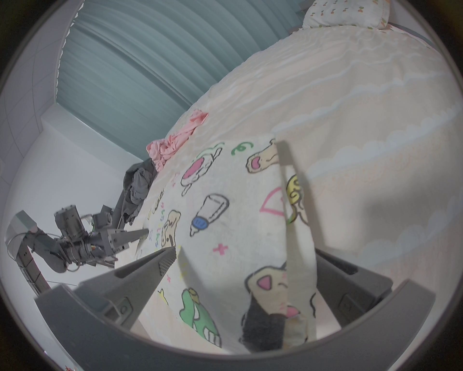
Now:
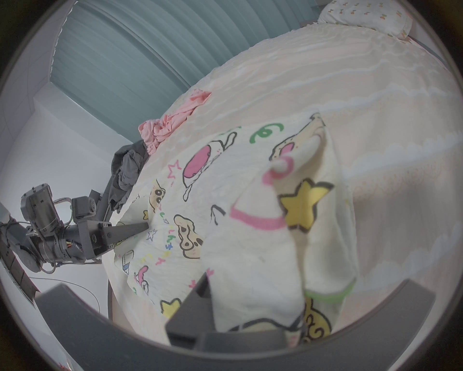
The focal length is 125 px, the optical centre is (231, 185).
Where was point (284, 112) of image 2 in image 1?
[259, 132]
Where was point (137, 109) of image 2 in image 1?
[143, 128]
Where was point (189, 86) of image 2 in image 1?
[191, 104]
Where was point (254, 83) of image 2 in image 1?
[241, 104]
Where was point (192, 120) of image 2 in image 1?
[193, 140]
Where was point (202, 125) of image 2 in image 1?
[200, 146]
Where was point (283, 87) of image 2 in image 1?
[262, 107]
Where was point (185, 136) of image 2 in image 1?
[187, 155]
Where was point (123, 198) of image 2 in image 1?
[135, 212]
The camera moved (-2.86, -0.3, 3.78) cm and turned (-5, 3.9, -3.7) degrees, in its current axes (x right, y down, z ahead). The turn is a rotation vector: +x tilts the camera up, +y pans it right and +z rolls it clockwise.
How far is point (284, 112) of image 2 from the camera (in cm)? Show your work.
In image 1: (259, 132)
Lens distortion: too large to triangulate
Depth by eye ~ 12.7 cm
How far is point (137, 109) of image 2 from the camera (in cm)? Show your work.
In image 1: (143, 128)
Lens distortion: too large to triangulate
Depth by eye ~ 133.7 cm
